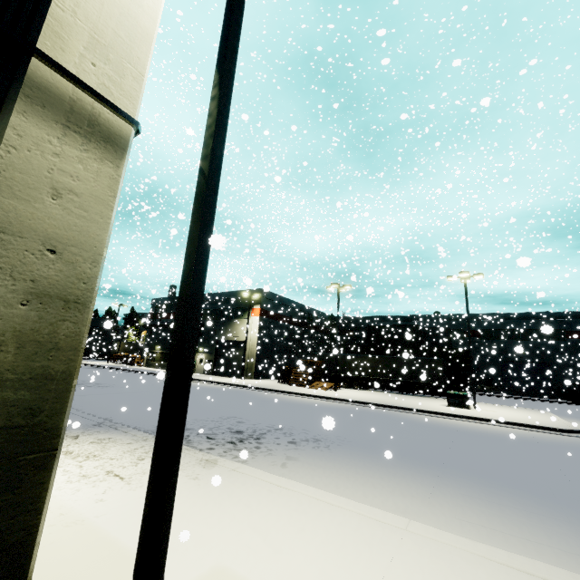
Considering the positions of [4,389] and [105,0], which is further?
[105,0]

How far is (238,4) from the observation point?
380 cm

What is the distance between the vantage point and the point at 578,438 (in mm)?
14133

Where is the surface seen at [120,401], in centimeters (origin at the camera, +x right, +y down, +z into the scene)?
(-908, 593, 1549)

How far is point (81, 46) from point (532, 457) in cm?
1526

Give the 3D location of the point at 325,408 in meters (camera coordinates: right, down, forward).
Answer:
(2.22, 7.32, 17.95)

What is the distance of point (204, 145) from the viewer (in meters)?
3.30

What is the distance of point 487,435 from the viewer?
522 inches

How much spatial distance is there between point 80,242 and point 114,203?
1.84 feet

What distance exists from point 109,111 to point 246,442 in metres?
9.41

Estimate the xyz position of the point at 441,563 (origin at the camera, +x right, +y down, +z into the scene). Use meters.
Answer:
(1.97, 3.54, 3.76)

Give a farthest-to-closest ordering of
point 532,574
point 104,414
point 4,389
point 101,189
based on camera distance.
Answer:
point 104,414
point 532,574
point 101,189
point 4,389

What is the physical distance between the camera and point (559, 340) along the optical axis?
121 ft

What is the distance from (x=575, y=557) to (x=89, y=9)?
9741 mm

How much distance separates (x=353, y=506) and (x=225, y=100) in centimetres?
652

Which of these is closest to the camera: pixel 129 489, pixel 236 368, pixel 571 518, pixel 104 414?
pixel 129 489

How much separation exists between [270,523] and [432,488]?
180 inches

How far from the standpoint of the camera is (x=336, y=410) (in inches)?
690

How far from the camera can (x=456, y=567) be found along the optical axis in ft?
12.2

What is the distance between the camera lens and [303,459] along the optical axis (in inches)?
326

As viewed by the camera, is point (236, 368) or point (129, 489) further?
point (236, 368)

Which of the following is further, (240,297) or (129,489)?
(240,297)

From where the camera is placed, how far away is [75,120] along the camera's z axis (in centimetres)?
278
